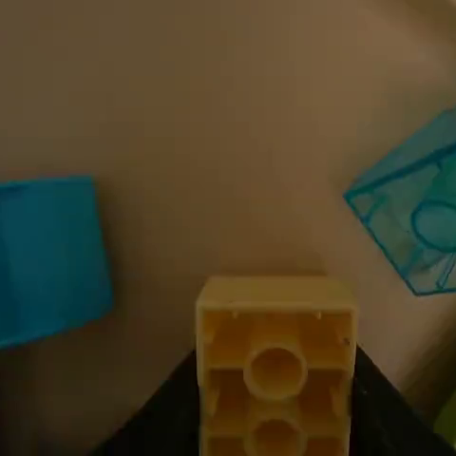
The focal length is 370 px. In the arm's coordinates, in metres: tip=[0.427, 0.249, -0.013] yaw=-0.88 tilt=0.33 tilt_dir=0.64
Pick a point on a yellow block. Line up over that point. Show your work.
Yellow block: at (275, 365)
Spot straight below the gripper: (276, 366)
Gap right in the picture: about -0.001 m
Gap up in the picture: about 0.010 m
Picture right, in the arm's axes = (cos(yaw), sin(yaw)) = (cos(-0.88), sin(-0.88)) = (0.637, -0.771)
Picture up, in the arm's axes = (-sin(yaw), cos(yaw)) = (0.771, 0.637)
Move = gap right * picture right + gap up * picture up = -0.001 * (0.637, -0.771) + 0.010 * (0.771, 0.637) = (0.007, 0.007) m
New position = tip + move = (0.427, 0.249) + (0.007, 0.007) = (0.434, 0.256) m
Distance to move = sqrt(0.007^2 + 0.007^2) = 0.010 m
Lined up before moving (within 0.02 m)? 0.010 < 0.02, so yes
